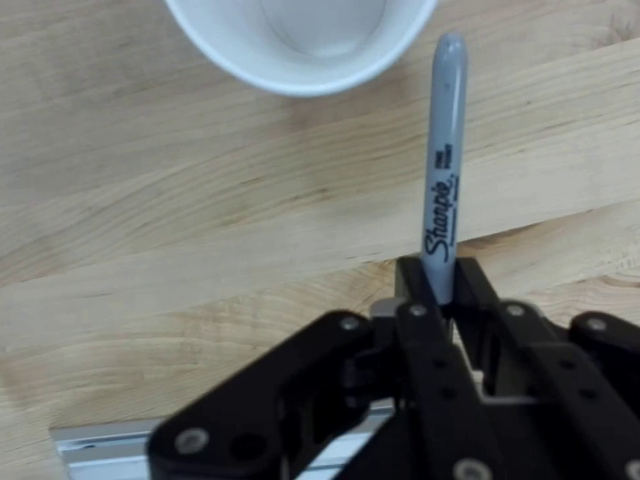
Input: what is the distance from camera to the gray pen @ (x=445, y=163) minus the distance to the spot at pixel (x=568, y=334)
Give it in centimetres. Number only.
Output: 2.9
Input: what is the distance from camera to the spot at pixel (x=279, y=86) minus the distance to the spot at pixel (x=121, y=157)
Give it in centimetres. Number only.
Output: -12.1
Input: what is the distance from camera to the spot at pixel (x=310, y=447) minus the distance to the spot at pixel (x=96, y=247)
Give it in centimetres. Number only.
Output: -18.9
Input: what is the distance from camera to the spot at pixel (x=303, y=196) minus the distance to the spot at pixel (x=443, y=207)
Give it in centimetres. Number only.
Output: 12.4
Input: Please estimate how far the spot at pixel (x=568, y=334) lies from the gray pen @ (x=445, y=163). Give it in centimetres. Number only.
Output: 6.1
